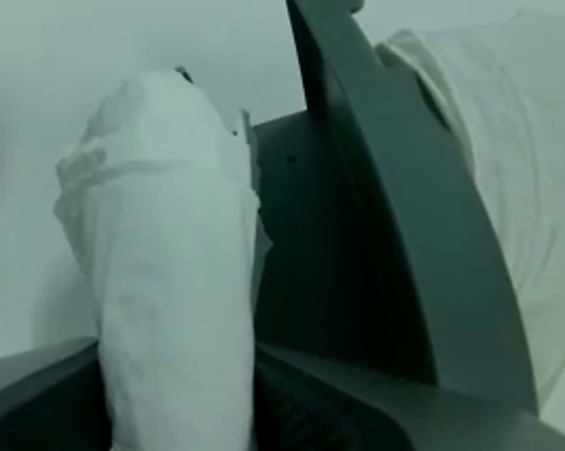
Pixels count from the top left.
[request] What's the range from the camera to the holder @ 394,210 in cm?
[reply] 9.3
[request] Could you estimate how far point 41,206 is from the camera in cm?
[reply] 21.1
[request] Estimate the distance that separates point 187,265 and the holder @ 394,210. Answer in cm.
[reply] 5.9
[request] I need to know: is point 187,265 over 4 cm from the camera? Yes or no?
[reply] Yes
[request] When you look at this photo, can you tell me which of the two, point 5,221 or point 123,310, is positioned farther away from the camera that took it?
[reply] point 5,221
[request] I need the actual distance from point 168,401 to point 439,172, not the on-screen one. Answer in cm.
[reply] 8.8
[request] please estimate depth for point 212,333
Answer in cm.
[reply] 7.8
